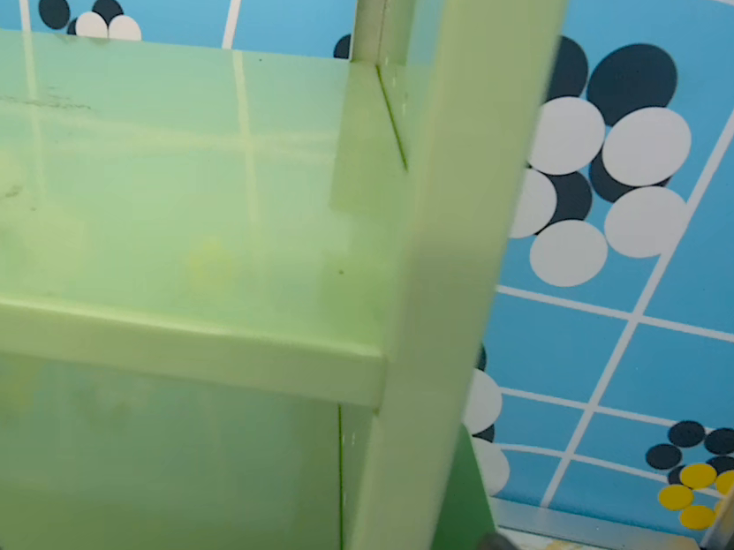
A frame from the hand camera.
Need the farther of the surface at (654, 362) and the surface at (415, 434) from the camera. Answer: the surface at (654, 362)
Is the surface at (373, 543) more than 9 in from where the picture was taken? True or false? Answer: false
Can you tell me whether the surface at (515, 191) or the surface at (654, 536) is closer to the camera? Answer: the surface at (515, 191)
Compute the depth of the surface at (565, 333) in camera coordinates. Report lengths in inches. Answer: 16.2 in
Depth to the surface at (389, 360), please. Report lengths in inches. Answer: 4.1 in
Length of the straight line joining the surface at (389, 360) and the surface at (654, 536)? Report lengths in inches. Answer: 17.4 in
